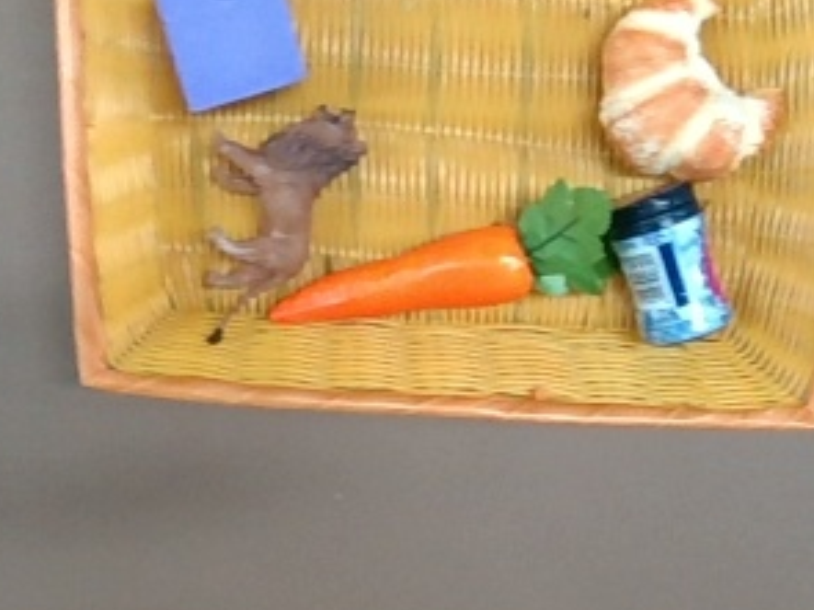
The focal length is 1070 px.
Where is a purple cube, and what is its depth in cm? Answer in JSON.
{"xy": [224, 12], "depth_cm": 51.1}
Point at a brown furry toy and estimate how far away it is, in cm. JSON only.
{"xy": [280, 172], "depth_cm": 56.4}
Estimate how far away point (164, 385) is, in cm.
55.5
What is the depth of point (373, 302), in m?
0.585
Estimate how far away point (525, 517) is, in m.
0.630
